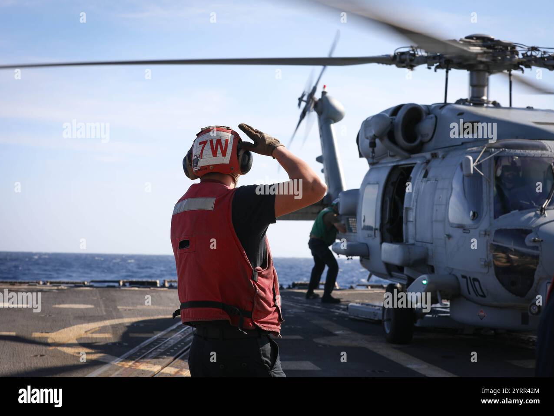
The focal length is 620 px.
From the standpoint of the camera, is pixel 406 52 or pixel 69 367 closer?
pixel 69 367

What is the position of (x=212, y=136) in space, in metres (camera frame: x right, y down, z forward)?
(-0.35, -0.39, 3.36)

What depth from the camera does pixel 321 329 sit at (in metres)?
10.0

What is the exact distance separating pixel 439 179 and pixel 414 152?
1084mm

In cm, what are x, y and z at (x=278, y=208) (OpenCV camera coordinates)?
(1, 0, 313)

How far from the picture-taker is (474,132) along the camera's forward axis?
336 inches

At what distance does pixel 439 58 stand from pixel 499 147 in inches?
77.4

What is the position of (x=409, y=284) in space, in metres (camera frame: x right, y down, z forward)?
(2.11, 1.22, 9.81)

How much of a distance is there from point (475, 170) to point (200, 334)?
18.7 feet

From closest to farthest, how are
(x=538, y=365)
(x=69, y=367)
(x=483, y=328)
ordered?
(x=538, y=365), (x=69, y=367), (x=483, y=328)

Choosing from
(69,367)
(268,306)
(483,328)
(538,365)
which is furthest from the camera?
(483,328)

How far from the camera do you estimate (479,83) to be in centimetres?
958

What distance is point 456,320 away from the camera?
8422 mm

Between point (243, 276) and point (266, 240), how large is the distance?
28 cm

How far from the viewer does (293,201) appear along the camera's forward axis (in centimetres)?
310

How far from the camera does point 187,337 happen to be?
894 centimetres

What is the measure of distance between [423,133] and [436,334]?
3.25 m

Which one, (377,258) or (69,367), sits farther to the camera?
(377,258)

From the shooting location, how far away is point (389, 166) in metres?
10.2

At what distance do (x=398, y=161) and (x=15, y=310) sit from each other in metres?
7.26

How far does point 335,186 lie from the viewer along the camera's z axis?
51.0 feet

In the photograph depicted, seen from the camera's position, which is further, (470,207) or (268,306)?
(470,207)

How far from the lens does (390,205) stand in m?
10.2
